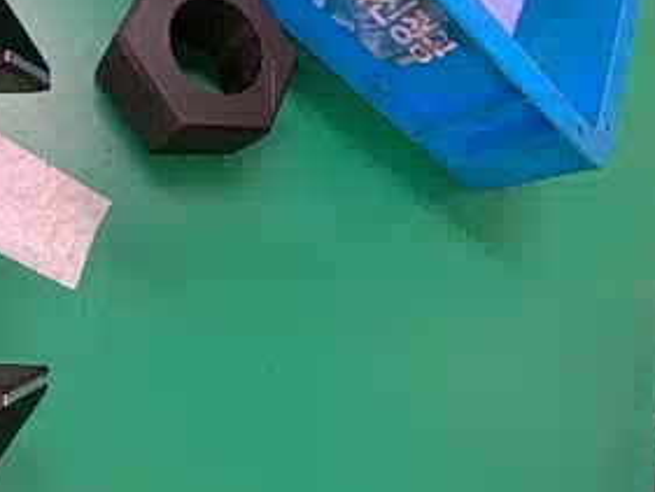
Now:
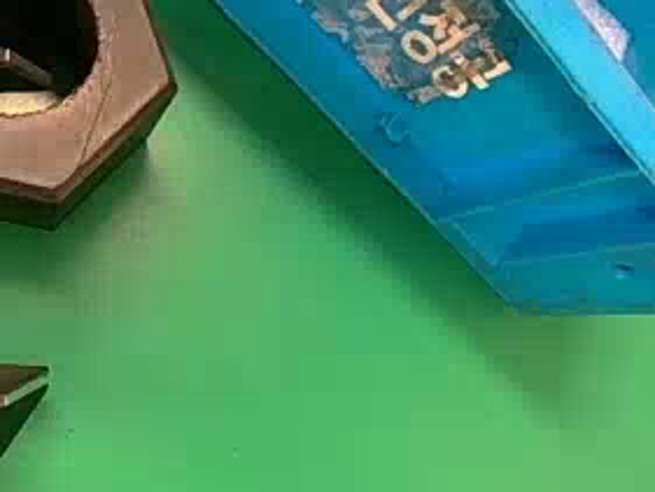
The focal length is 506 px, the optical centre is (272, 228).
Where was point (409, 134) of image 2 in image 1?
[394, 85]
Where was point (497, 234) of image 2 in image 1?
[454, 143]
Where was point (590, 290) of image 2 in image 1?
[511, 170]
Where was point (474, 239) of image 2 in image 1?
[440, 148]
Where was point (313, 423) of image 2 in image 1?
[359, 271]
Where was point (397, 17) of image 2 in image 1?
[387, 18]
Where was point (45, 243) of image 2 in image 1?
[201, 183]
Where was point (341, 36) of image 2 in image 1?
[349, 28]
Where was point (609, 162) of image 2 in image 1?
[514, 95]
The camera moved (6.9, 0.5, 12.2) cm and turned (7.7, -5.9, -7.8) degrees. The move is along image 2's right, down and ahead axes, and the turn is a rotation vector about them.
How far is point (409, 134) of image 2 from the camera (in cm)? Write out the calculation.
Same point in image 1: (394, 85)
Lens distortion: small
Without the rotation = (394, 85) rotated by (-7.7, 5.9, 7.8) degrees = (461, 174)
Shift in x = 461 - 409 = 52 px
Pixels from centre = 461 - 272 = 189 px
Depth = (focal length * move right - pixels from centre * move ahead) / shift = (506 * 6.9 - 189 * 12.2) / 52 = (3491.4 - 2305.8) / 52 = 1185.6 / 52 = 22.8 cm
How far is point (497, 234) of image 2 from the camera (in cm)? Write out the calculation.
Same point in image 1: (454, 143)
Lens distortion: small
Without the rotation = (454, 143) rotated by (-7.7, 5.9, 7.8) degrees = (519, 239)
Shift in x = 519 - 497 = 22 px
Pixels from centre = 519 - 272 = 247 px
Depth = (focal length * move right - pixels from centre * move ahead) / shift = (506 * 6.9 - 247 * 12.2) / 22 = (3491.4 - 3013.4) / 22 = 478 / 22 = 21.7 cm
